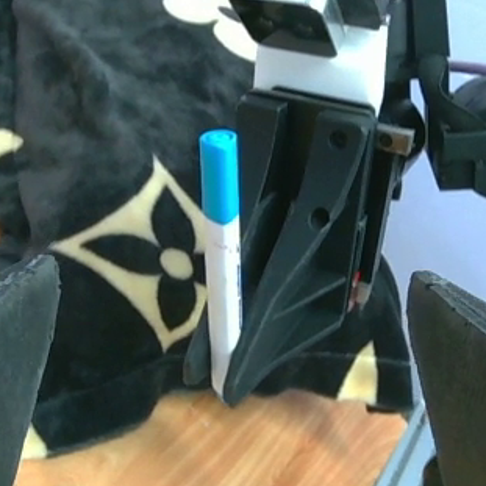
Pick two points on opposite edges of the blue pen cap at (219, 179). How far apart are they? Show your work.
Actual span: about 3.2 cm
Opposite edges: (219, 130), (219, 224)
Apparent span = 224 - 130 = 94 px
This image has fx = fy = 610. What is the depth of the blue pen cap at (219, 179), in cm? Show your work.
Distance from the camera = focal length * actual span / apparent span = 610 * 3.2 / 94 = 20.8 cm
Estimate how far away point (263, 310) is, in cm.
24.1
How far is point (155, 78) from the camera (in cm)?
49.6
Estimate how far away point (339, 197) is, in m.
0.246
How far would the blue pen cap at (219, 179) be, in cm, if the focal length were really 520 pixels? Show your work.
Distance from the camera = focal length * actual span / apparent span = 520 * 3.2 / 94 = 17.7 cm
